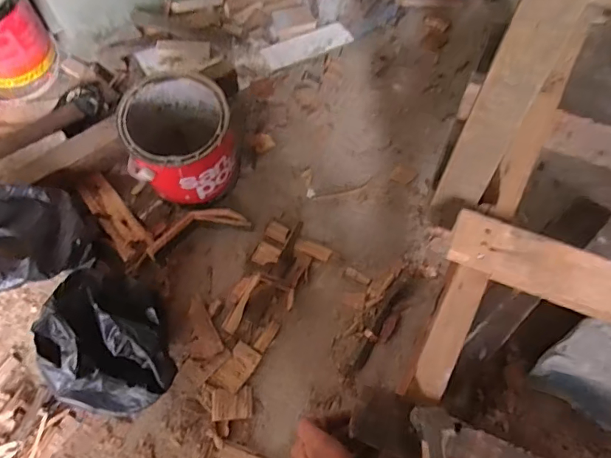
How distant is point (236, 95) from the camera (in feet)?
2.766

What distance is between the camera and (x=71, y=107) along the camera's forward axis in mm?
825

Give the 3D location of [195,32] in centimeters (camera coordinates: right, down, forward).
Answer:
(-21.5, -38.5, 91.8)

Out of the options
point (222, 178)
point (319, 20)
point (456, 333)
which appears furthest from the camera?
point (319, 20)

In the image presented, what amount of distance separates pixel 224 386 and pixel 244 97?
499 mm

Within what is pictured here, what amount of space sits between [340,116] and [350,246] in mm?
264

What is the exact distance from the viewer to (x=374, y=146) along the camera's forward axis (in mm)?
820

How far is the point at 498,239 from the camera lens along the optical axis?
0.522m

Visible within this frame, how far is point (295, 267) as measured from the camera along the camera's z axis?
2.332ft

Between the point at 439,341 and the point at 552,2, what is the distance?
0.341 m

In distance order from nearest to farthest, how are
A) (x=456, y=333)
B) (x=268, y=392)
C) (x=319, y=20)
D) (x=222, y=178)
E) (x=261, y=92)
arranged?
(x=456, y=333) → (x=268, y=392) → (x=222, y=178) → (x=261, y=92) → (x=319, y=20)

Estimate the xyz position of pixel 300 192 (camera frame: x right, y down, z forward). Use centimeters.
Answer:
(-0.9, -6.0, 78.3)

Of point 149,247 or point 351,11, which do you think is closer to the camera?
point 149,247

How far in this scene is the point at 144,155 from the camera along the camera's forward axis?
0.625m

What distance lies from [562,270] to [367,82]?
1.698 feet

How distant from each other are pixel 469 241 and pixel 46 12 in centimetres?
85.9

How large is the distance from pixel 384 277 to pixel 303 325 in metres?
0.142

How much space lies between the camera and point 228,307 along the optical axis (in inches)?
26.64

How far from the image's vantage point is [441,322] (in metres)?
0.522

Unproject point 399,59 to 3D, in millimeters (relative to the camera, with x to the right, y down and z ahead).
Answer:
(182, -327, 906)

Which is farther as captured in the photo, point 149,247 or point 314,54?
point 314,54

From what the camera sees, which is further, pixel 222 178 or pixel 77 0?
pixel 77 0

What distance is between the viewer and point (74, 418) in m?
0.614
